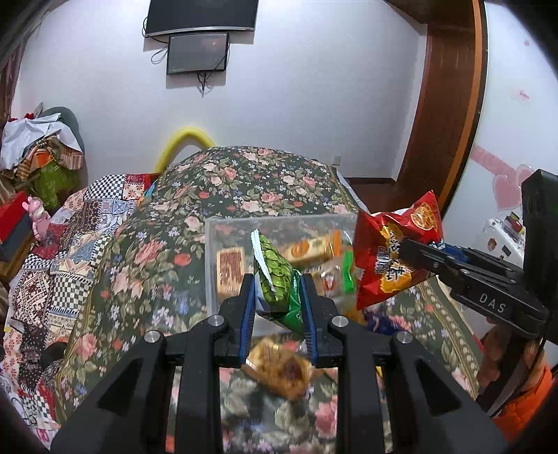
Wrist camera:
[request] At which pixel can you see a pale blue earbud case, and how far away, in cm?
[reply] can't see any pale blue earbud case
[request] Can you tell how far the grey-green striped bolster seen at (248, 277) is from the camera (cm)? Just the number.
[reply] not in this picture
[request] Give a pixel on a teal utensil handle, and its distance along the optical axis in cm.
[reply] not in frame
[request] Would you say the spot at (314, 166) lies more than 100 centimeters from where the camera is? (yes/no)
[reply] no
[request] From this vantage point, how far off is the spot at (170, 63) (cm)? Just the number.
[reply] 91.1
[request] Find the distance between the red snack bag seen at (391, 251) and the spot at (274, 101). Measure in cm. Just the number.
[reply] 153.1
[request] which is deeper the dark floral bedspread seen at (146, 265) or the spot at (166, 63)
[reply] spot at (166, 63)
